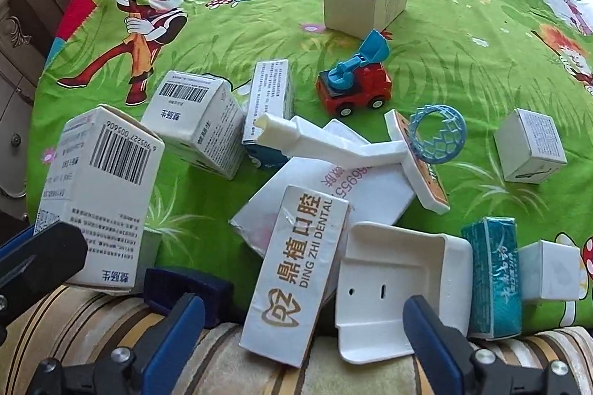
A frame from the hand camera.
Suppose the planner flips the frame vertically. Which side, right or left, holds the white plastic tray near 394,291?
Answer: Right
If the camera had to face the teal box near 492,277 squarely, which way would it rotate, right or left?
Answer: Right
